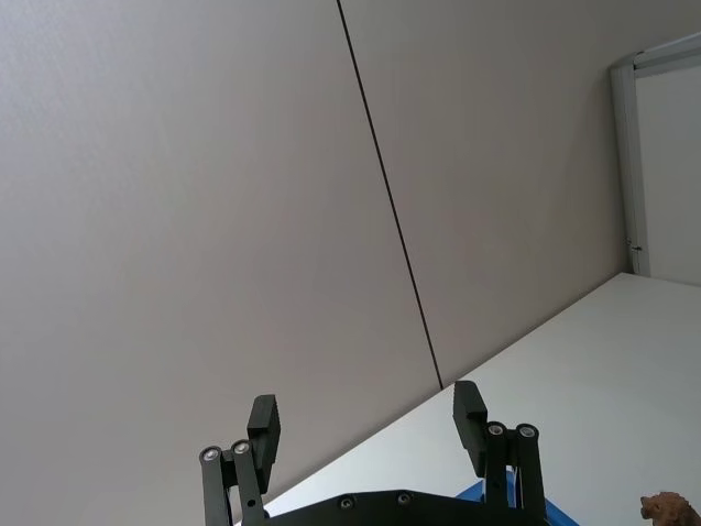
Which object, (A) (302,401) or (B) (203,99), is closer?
(B) (203,99)

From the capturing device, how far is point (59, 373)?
40.3 centimetres

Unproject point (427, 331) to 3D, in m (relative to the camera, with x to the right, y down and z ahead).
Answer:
(0.108, 0.096, 0.608)

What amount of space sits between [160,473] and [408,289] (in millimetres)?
357

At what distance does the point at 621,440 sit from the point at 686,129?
0.442 meters

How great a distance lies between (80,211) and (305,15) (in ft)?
0.989

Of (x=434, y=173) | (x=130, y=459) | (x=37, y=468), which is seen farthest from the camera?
(x=434, y=173)

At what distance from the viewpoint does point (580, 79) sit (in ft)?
2.101

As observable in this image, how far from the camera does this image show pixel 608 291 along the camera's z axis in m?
0.725

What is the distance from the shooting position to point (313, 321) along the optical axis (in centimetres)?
52.0

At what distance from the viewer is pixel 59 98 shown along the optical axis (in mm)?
373

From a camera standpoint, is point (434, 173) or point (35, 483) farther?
point (434, 173)

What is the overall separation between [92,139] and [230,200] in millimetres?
134

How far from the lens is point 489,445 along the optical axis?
0.154 m

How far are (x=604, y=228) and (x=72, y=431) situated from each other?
79.6 cm

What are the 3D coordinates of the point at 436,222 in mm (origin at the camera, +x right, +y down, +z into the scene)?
(115, -54, 580)

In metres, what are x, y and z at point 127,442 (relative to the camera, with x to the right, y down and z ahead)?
(-0.225, 0.182, 0.437)

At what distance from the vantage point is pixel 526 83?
59.9 cm

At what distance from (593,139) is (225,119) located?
56.9cm

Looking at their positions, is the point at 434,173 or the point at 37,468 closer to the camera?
the point at 37,468

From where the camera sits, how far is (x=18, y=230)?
0.374 meters

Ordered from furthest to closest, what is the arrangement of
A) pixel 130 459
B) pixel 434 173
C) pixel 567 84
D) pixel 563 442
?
1. pixel 567 84
2. pixel 434 173
3. pixel 563 442
4. pixel 130 459

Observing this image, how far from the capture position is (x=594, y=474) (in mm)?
430
